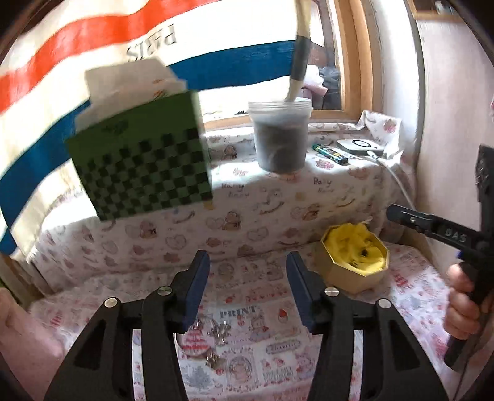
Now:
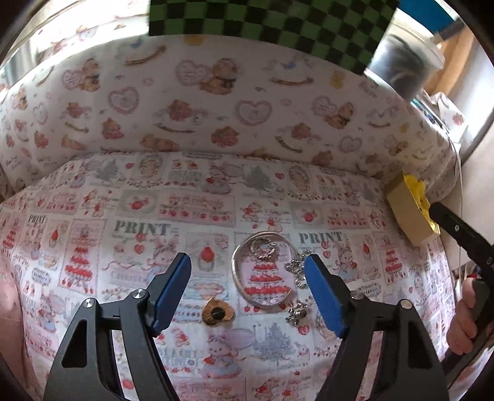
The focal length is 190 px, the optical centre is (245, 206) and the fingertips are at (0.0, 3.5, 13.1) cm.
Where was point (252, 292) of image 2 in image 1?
[186, 348]
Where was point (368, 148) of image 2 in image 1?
[278, 229]
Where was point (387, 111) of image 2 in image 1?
[271, 196]
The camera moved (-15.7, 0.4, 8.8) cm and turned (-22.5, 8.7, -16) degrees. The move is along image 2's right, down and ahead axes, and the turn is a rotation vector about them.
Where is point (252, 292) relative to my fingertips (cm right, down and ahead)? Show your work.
In image 1: (186, 348)
Lens distortion: too large to triangulate
Depth ~ 14.3 cm
Right of the camera ~ 0.5 cm
Down from the camera ~ 7.1 cm
From the fingertips = (right, down, depth) - fingertips = (0.5, 7.1, 14.3) - (0.0, 3.5, 13.1) = (0.5, 3.6, 1.2) cm
Between the fingers? no
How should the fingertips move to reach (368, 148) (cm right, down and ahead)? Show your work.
In image 1: (278, 229)
Lens distortion: too large to triangulate
Depth ~ 21.5 cm
Right of the camera ~ 17.0 cm
Down from the camera ~ -7.9 cm
From the fingertips = (right, down, depth) - fingertips = (17.0, -7.9, 21.5) - (0.0, 3.5, 13.1) = (17.0, -11.4, 8.4) cm
Between the fingers? no
